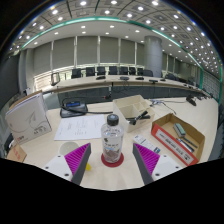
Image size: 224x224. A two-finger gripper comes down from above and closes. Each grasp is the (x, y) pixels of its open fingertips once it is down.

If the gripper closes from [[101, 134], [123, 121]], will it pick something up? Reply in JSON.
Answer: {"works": true}

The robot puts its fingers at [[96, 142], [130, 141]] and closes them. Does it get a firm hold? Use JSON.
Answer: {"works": false, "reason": "misses"}

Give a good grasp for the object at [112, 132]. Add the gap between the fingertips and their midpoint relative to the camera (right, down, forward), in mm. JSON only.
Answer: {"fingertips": [[96, 127], [126, 126]], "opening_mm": 79, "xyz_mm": [-2, 41, 229]}

